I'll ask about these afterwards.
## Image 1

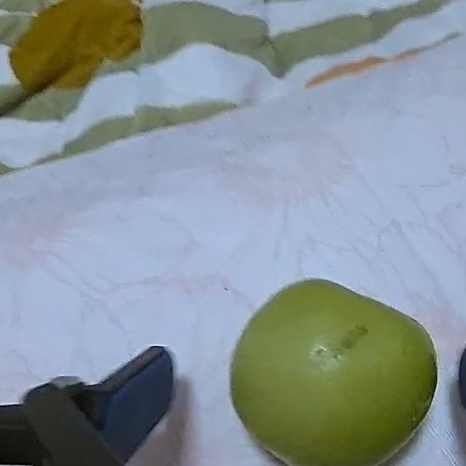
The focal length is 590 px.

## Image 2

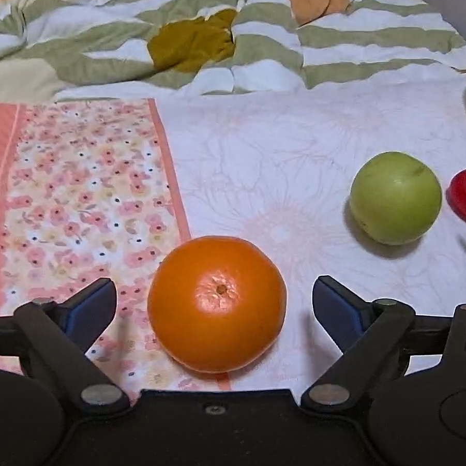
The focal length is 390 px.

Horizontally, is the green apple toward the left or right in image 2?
right

